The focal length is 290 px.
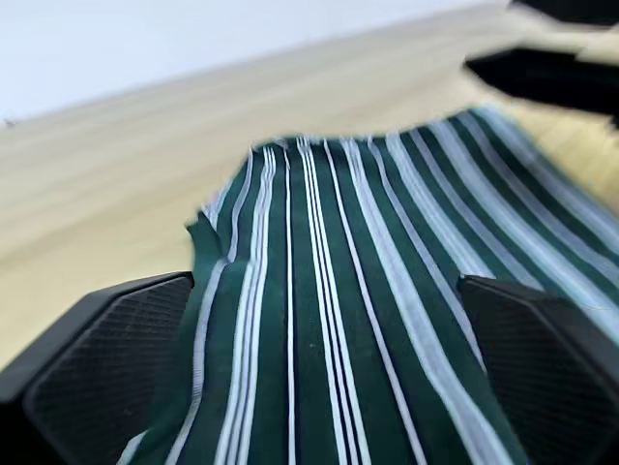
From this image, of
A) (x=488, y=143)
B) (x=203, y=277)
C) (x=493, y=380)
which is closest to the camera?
(x=493, y=380)

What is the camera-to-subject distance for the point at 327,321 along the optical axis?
0.494 feet

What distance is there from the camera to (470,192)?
219 millimetres

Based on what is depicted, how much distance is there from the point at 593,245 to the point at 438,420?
14.8 centimetres

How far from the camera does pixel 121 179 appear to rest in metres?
0.296

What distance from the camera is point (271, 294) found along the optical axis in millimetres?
166

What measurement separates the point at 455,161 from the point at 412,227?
0.094 metres

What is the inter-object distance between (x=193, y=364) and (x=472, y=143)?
27.0cm

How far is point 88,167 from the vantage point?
32.7 cm

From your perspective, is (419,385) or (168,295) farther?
(419,385)

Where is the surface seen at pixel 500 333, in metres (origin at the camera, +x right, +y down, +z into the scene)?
(0.047, 0.021, 0.075)

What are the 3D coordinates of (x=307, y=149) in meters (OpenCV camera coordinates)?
(-0.008, -0.097, 0.279)

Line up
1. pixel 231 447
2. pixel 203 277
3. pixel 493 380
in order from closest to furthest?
pixel 493 380
pixel 231 447
pixel 203 277

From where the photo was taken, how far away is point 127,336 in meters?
0.065

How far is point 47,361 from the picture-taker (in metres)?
0.047

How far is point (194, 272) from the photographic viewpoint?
0.607 feet

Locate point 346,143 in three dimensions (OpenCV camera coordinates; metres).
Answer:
(0.030, -0.103, 0.280)

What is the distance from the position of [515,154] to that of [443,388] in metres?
0.211

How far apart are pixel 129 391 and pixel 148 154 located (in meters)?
0.338

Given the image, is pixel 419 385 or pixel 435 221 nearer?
pixel 419 385

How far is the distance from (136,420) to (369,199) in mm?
193

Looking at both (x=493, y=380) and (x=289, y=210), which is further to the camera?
(x=289, y=210)

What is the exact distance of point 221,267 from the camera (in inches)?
7.32
